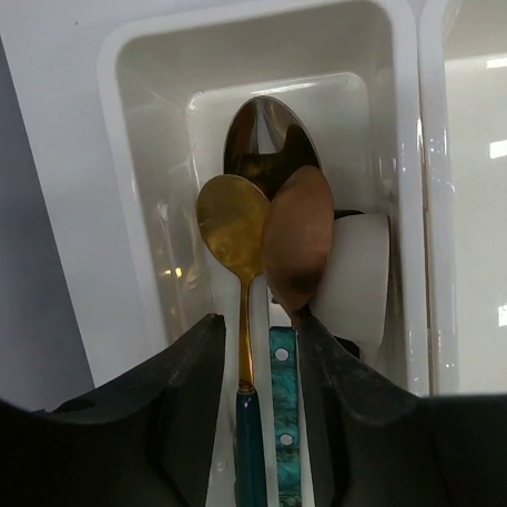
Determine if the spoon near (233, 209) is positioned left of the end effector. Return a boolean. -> true
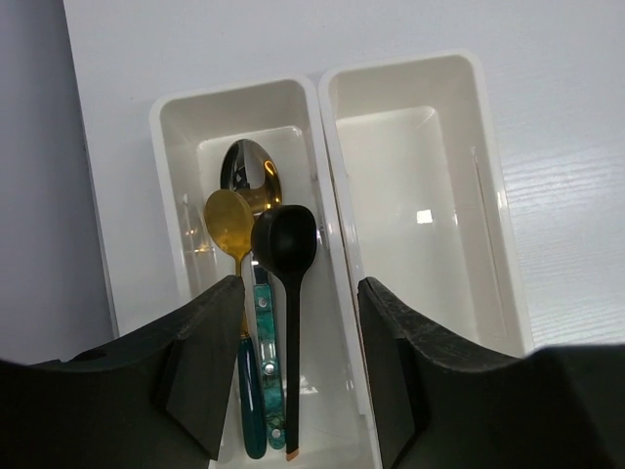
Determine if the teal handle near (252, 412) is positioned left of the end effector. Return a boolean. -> true
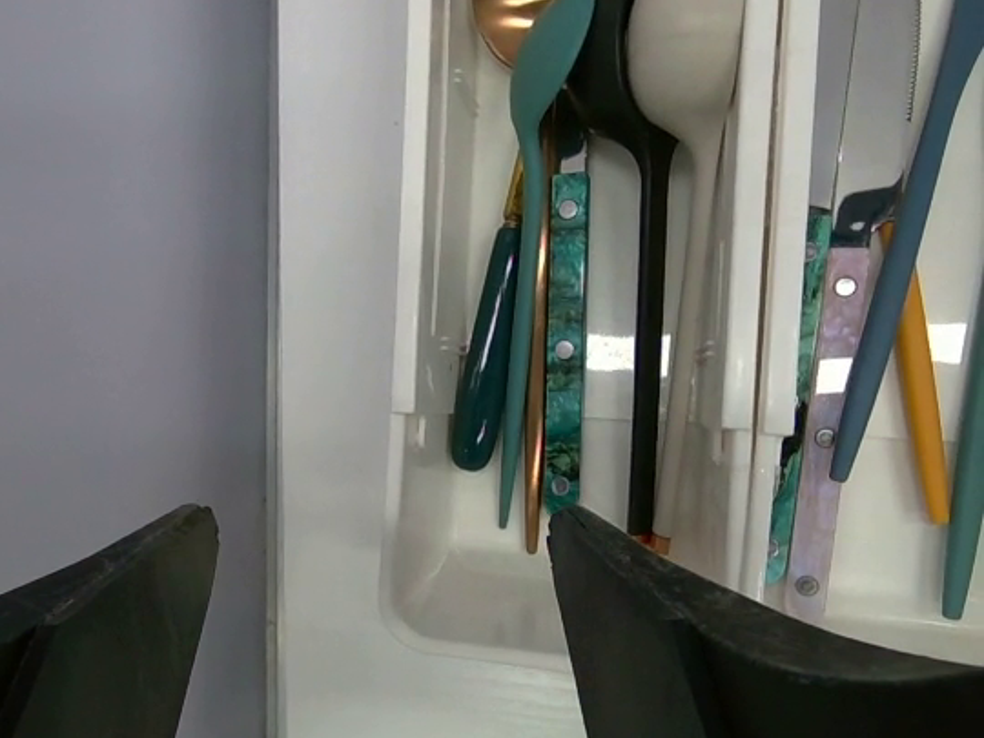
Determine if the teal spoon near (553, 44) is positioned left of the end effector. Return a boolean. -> false
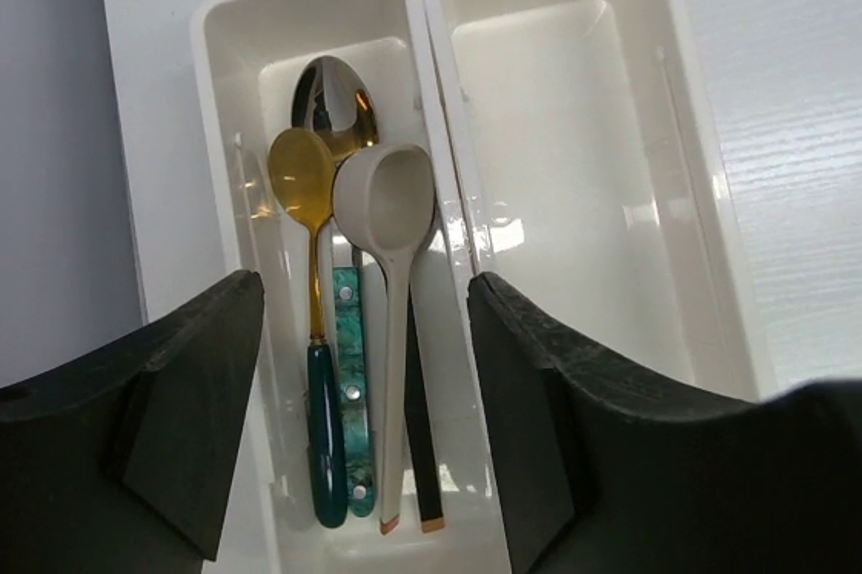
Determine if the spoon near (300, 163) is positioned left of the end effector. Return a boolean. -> true
